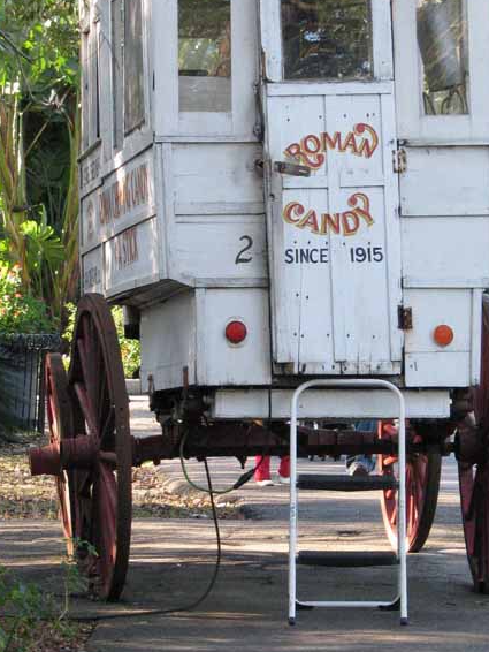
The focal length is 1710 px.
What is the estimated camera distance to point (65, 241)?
2352cm

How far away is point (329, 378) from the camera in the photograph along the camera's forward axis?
299 inches

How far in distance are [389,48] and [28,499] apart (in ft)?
18.5

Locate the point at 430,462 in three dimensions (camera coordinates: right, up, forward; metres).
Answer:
(1.01, -0.73, 9.27)

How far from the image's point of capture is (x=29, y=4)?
14737 mm

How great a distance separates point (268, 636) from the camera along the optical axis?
724 centimetres

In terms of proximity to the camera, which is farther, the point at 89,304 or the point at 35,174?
the point at 35,174

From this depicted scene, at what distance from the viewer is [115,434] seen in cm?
764

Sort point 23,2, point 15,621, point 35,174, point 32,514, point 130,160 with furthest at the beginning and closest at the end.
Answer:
point 35,174, point 23,2, point 32,514, point 130,160, point 15,621

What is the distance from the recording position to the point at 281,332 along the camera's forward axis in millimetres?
7501

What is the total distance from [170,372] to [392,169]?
147 cm

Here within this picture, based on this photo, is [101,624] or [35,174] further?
[35,174]

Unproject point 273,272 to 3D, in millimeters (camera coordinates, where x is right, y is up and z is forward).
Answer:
(126, 235, 7523)

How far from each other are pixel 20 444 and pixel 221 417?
9304 mm

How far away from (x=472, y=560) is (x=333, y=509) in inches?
153

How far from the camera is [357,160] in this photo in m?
7.57

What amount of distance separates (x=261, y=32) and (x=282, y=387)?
1602mm

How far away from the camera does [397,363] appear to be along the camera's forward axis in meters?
7.56

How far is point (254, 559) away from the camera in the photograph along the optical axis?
9.52 meters

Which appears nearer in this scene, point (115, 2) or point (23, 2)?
point (115, 2)

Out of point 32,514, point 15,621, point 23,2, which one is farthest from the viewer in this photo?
point 23,2

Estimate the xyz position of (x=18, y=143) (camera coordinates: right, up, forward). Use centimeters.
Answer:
(-313, 253, 2372)

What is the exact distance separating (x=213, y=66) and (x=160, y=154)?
1.70 ft
